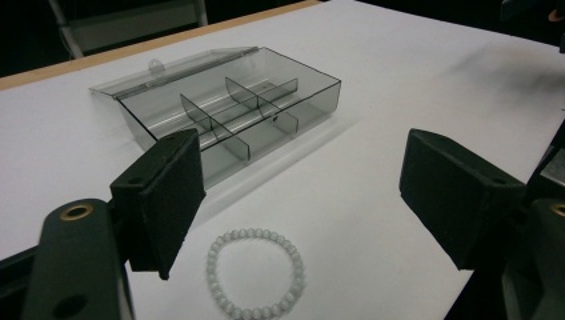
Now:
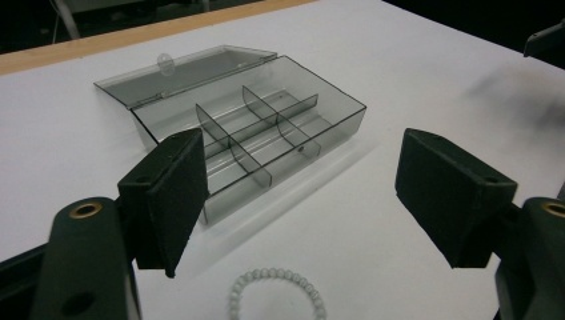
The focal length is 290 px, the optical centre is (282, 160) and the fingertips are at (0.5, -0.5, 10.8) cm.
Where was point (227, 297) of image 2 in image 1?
[205, 256]
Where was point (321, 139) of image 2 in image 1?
[298, 113]
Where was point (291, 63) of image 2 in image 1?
[270, 53]
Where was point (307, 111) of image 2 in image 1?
[289, 95]
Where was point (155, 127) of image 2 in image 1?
[145, 119]
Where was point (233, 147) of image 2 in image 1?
[216, 128]
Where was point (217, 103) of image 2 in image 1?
[204, 97]
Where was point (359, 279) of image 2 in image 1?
[337, 234]
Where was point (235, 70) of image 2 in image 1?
[216, 62]
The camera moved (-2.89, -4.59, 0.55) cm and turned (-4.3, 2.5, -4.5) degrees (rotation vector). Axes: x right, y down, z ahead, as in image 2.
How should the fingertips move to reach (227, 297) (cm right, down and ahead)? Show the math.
In image 1: (205, 256)
Lens distortion: small
Without the rotation = (205, 256) rotated by (4.3, -2.5, 4.5) degrees = (187, 227)
Shift in y = 227 - 297 = -70 px
Pixels from centre = 227 - 160 = 67 px
Depth = (focal length * move down - pixels from centre * move ahead) / shift = (290 * (-4.59) - 67 * 0.55) / (-70) = (-1331.1 - 36.85) / (-70) = -1367.95 / (-70) = 19.5 cm
Right of the camera = (x - centre x) * depth / focal length = (227 - 282) * 19.5 / 290 = -3.7 cm
Down from the camera = (y - centre y) * depth / focal length = (297 - 160) * 19.5 / 290 = 9.2 cm
From the fingertips = (right, down, depth) - fingertips = (-3.7, 9.2, 19.5) - (0.5, -0.5, 10.8) = (-4.2, 9.7, 8.7) cm
Would the fingertips close on that exact spot? no
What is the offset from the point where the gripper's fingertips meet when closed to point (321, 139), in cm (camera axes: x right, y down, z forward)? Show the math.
In image 1: (298, 113)
Lens distortion: small
Without the rotation = (298, 113) rotated by (4.3, -2.5, 4.5) degrees = (290, 91)
Shift in y = 91 - 139 = -48 px
Pixels from centre = 91 - 160 = -69 px
Depth = (focal length * move down - pixels from centre * move ahead) / shift = (290 * (-4.59) - (-69) * 0.55) / (-48) = (-1331.1 - (-37.95)) / (-48) = -1293.15 / (-48) = 26.9 cm
Right of the camera = (x - centre x) * depth / focal length = (321 - 282) * 26.9 / 290 = 3.6 cm
Down from the camera = (y - centre y) * depth / focal length = (139 - 160) * 26.9 / 290 = -1.9 cm
From the fingertips = (right, down, depth) - fingertips = (3.6, -1.9, 26.9) - (0.5, -0.5, 10.8) = (3.1, -1.4, 16.1) cm
Would the fingertips close on that exact spot? no
